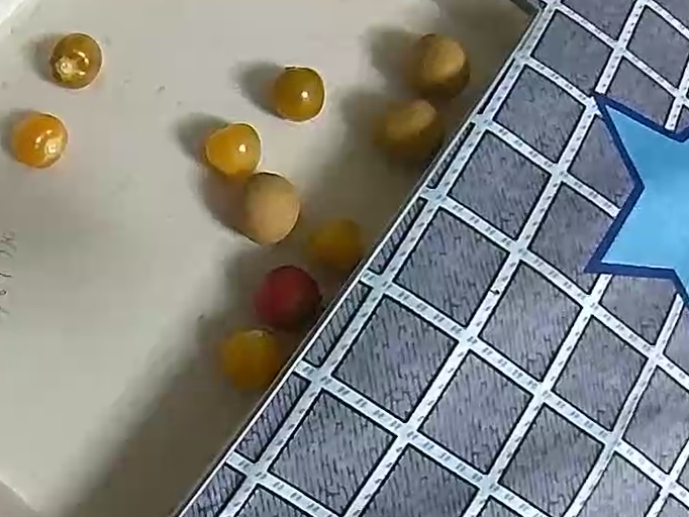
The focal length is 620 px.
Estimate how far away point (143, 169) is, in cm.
23.9
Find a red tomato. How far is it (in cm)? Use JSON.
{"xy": [288, 299], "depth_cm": 21.6}
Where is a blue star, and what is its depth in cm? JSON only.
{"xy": [686, 221], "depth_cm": 23.0}
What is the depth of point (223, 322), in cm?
23.4
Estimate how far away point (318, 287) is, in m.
0.220
